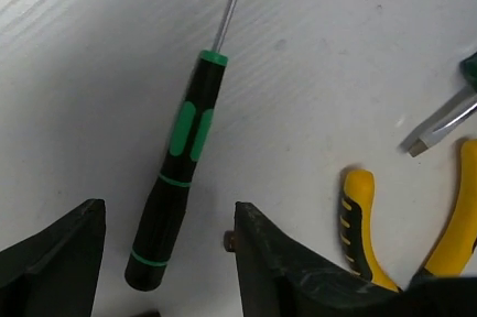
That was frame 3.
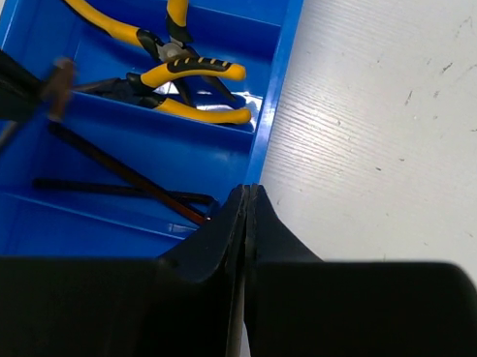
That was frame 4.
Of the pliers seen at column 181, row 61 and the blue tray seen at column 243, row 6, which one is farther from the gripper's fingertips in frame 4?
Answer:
blue tray
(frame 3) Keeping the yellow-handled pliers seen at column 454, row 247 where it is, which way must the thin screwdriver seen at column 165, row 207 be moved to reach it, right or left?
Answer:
right
